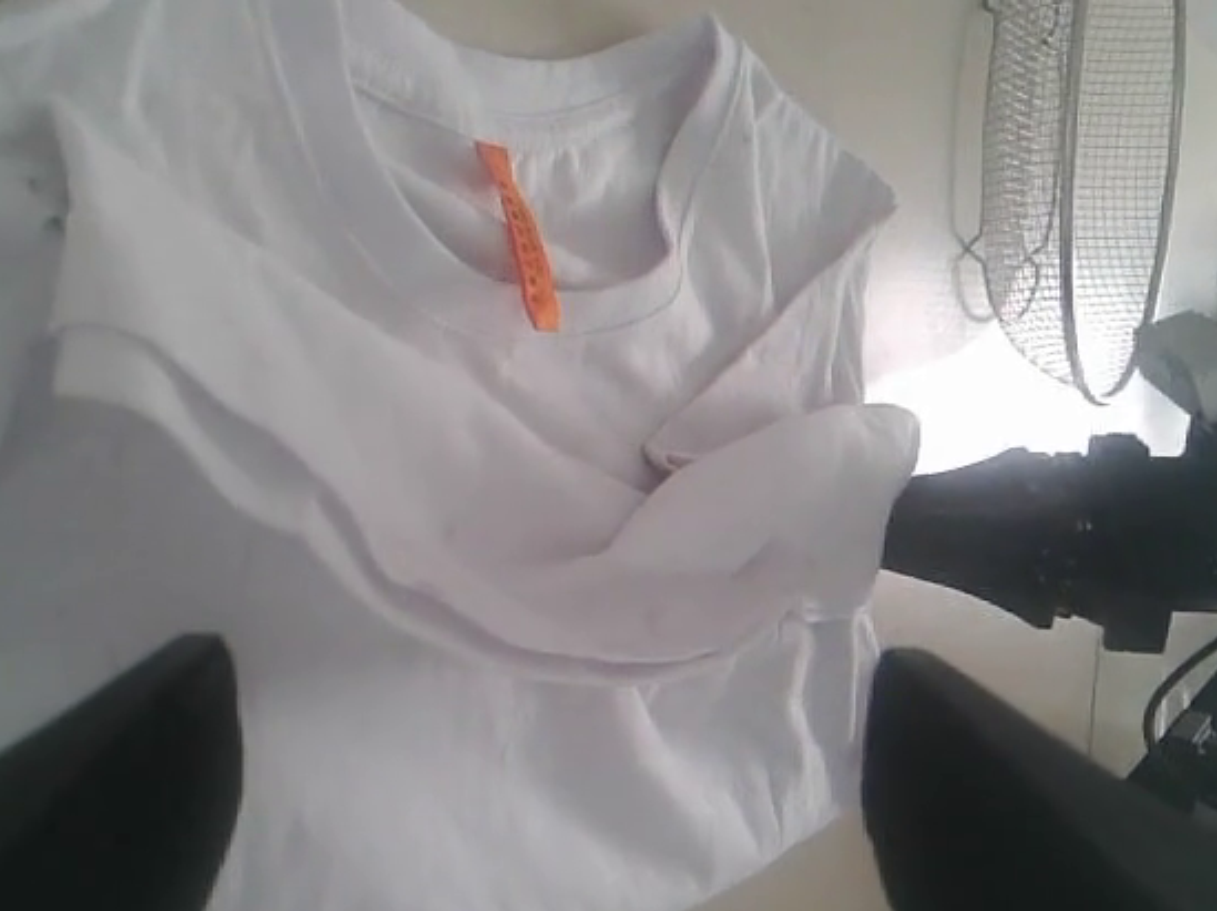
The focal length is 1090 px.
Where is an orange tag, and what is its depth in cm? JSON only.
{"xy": [535, 271], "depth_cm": 30.8}
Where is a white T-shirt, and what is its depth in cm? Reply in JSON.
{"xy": [377, 482], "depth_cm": 28.8}
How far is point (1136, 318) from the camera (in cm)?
66.4
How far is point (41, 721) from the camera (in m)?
0.226
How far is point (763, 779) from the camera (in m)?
0.443
